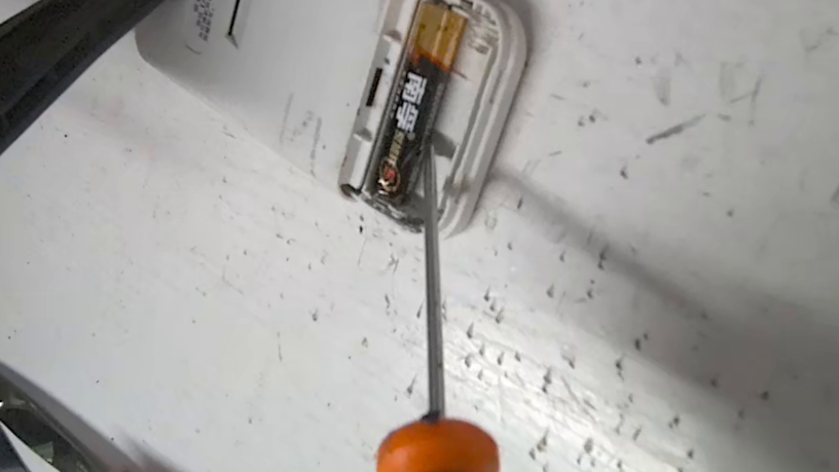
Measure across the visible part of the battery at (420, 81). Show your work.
Actual span: about 4.6 cm
Edge pixels: (385, 210), (443, 2)
Apparent span = sqrt((443 - 385)^2 + (210 - 2)^2) = 216 px
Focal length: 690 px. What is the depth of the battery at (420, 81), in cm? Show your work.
Depth = focal length * actual span / apparent span = 690 * 4.6 / 216 = 14.7 cm
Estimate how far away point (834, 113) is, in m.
0.118
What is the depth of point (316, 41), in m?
0.167
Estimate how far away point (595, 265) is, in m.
0.144
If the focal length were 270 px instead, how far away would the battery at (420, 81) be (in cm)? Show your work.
Depth = focal length * actual span / apparent span = 270 * 4.6 / 216 = 5.8 cm
